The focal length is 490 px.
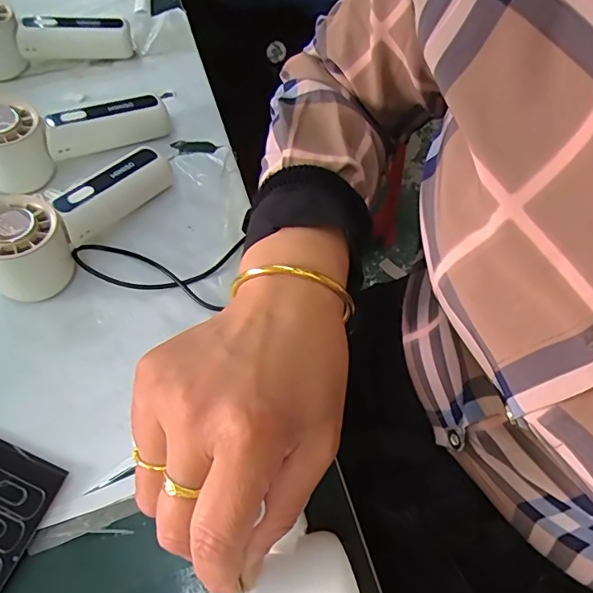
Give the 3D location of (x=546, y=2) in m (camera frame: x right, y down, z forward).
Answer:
(0.087, -0.102, 0.178)

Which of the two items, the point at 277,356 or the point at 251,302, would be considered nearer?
the point at 277,356

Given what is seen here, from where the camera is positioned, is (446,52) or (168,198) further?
(168,198)

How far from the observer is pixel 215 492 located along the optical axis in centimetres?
18.0

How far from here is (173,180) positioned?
40.9 cm

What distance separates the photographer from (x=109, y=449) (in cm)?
29.9

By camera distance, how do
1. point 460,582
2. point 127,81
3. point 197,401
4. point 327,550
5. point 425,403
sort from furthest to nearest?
point 127,81
point 460,582
point 425,403
point 327,550
point 197,401

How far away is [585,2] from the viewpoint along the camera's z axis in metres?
0.170

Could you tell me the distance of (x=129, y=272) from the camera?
1.190 feet

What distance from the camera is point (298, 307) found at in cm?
22.6

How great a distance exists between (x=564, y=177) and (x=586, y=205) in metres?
0.013

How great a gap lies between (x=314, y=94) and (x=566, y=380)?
0.223 m

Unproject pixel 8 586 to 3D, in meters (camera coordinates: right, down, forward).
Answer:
(-0.156, 0.157, 0.257)

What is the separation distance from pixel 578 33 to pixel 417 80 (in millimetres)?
128

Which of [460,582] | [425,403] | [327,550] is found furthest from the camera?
[460,582]

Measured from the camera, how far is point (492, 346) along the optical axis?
20.4cm

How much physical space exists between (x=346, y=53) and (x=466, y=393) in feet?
0.709

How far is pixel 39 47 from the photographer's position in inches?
18.74

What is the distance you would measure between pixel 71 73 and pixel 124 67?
0.052m

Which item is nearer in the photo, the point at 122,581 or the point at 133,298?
the point at 122,581

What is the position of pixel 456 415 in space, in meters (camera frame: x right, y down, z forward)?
(0.098, 0.073, 0.302)

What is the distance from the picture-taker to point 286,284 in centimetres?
23.6

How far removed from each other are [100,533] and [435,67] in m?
0.292
